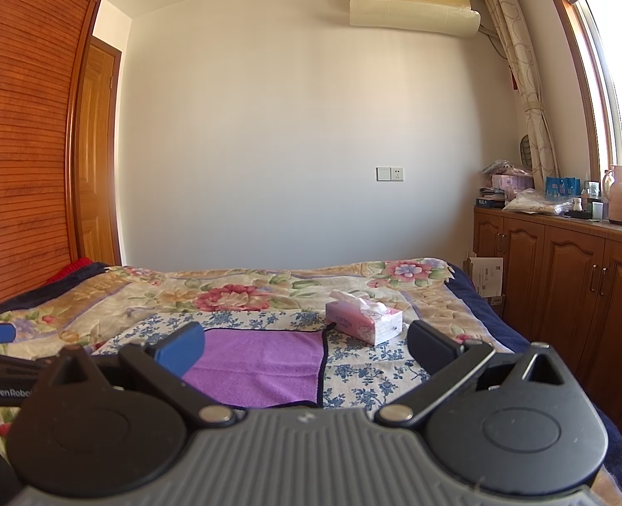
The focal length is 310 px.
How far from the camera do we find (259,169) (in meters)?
1.891

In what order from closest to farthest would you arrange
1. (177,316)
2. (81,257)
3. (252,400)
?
(252,400), (177,316), (81,257)

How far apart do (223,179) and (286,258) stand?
2.186 feet

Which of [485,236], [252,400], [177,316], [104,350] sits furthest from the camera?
[485,236]

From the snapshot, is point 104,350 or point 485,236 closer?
point 104,350

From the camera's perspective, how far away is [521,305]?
1280mm

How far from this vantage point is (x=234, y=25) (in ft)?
5.563

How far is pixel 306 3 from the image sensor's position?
164.3 centimetres

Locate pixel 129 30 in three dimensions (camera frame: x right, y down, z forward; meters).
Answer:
(-1.502, -1.844, 1.711)

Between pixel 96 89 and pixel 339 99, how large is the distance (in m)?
1.727

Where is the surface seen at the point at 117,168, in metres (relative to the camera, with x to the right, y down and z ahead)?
(-1.452, -0.633, 1.917)

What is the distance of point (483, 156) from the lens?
1768 millimetres

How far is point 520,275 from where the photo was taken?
1.292m

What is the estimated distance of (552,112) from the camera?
48.75 inches

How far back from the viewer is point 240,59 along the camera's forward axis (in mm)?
1750

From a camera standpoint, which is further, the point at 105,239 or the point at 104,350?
the point at 105,239

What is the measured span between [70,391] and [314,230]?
1900 millimetres

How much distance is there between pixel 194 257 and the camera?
6.634 ft

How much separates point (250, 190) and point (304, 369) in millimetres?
1584

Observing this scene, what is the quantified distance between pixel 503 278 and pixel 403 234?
2.307ft

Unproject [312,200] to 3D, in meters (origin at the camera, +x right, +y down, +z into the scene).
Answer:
(0.011, -0.331, 1.908)

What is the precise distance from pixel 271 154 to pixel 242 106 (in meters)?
0.398

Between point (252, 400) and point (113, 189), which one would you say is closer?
point (252, 400)
